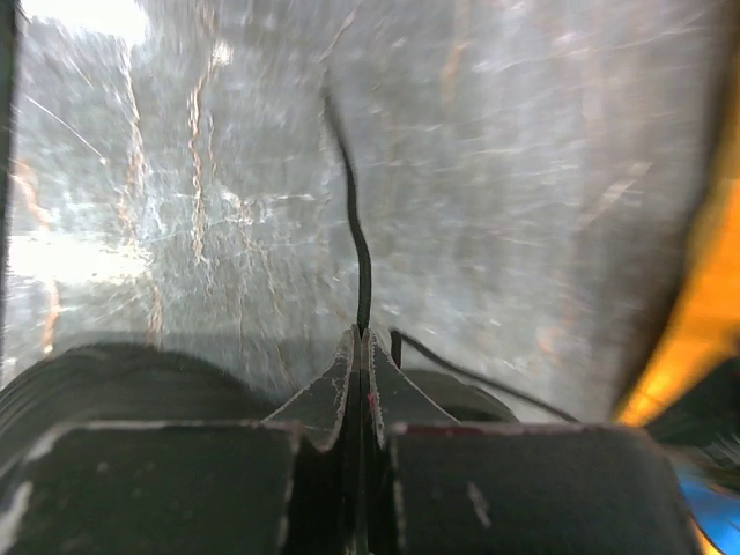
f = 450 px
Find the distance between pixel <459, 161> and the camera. 243 millimetres
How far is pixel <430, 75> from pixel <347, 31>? 46 millimetres
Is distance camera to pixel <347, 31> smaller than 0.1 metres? nope
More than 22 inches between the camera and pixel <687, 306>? nope
